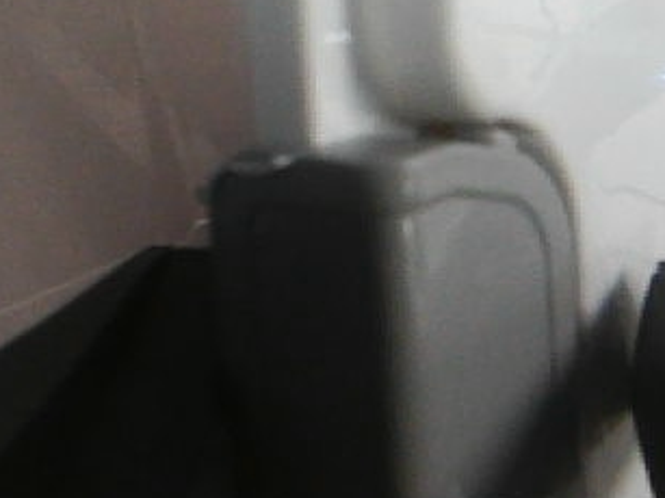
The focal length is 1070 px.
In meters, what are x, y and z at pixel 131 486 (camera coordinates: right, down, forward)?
(-0.014, 0.017, 0.083)

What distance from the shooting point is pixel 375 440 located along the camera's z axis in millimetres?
91

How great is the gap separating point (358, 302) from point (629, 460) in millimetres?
50

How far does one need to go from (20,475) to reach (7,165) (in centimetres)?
5.7

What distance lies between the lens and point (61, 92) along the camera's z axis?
11.6cm

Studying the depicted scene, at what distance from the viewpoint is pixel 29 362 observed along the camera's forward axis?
0.293 feet

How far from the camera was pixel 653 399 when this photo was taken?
104 mm

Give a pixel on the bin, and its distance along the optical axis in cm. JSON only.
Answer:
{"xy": [55, 59], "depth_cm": 11.5}

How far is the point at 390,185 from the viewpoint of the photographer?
3.28 inches

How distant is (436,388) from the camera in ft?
0.300

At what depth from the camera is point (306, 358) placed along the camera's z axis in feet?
0.302

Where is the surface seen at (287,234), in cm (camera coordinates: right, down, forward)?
(-0.4, -0.1, 8.9)

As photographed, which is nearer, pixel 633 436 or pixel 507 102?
pixel 507 102

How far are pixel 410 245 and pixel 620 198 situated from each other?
4.0cm

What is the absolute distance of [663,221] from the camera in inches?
4.94

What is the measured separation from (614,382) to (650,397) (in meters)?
0.014

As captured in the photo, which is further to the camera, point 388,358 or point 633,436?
point 633,436
